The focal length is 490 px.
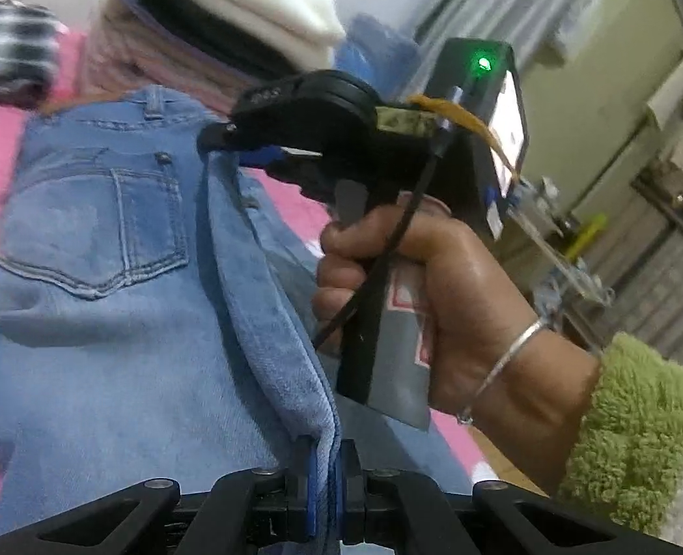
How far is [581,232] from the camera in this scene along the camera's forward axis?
64.65 inches

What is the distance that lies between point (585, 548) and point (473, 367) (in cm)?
13.9

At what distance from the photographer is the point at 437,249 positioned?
7.97 inches

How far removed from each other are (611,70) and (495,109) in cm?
187.7

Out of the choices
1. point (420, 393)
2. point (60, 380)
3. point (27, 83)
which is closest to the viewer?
point (60, 380)

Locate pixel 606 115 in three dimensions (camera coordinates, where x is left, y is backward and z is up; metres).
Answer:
(-1.106, -1.768, 0.707)

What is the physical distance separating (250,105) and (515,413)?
7.28 inches

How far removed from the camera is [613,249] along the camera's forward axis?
101.60 inches

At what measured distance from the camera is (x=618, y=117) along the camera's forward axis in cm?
179.7

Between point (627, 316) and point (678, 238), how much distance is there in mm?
559

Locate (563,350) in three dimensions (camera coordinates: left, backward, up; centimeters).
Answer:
(-9.2, -18.7, -2.8)

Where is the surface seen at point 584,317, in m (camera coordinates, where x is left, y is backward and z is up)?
(-1.435, -2.643, -0.205)

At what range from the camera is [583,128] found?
176.8 cm

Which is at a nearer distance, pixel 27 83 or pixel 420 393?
pixel 420 393

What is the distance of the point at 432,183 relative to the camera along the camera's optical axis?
214 millimetres

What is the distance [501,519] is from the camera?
75mm

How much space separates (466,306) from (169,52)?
1.239 feet

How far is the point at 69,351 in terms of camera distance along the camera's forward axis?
17.0 cm

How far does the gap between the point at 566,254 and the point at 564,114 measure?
1.788 feet

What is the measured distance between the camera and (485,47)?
19.1 centimetres

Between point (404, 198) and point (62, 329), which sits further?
point (404, 198)

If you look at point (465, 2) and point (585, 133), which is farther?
point (585, 133)

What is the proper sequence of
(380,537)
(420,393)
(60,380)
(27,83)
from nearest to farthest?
(380,537)
(60,380)
(420,393)
(27,83)
